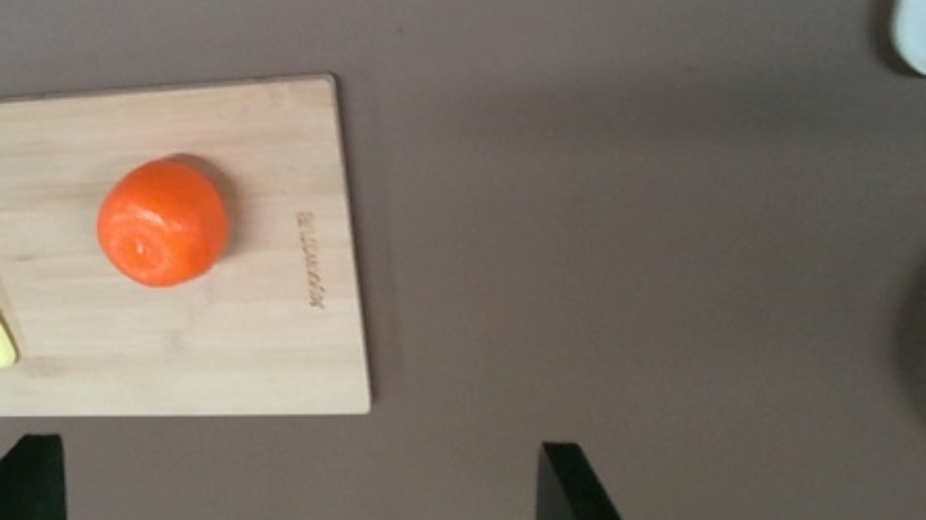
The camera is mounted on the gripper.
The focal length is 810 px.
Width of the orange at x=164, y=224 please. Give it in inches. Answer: 2.8 in.
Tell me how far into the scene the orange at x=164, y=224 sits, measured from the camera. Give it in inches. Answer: 17.8 in.
